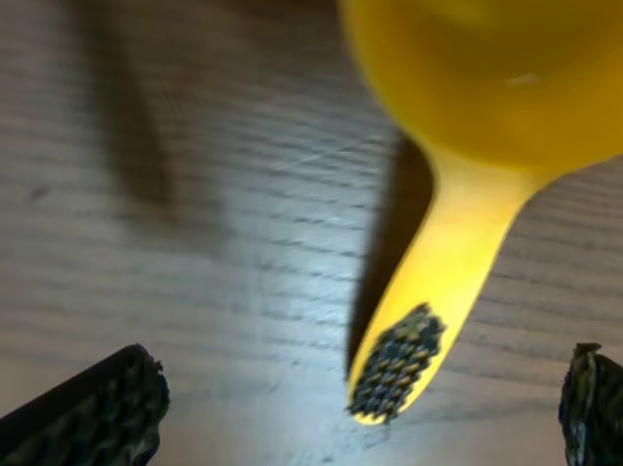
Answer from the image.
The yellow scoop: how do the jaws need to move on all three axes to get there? 3.6cm right / 5.8cm up / 3.5cm forward
